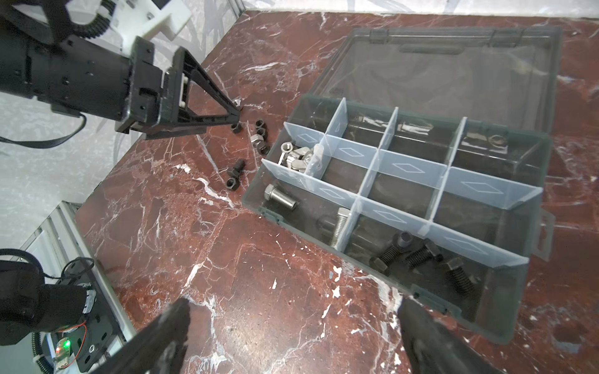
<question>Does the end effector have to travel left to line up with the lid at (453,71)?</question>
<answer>no</answer>
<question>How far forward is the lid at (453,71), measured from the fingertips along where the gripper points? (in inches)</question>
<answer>12.0 inches</answer>
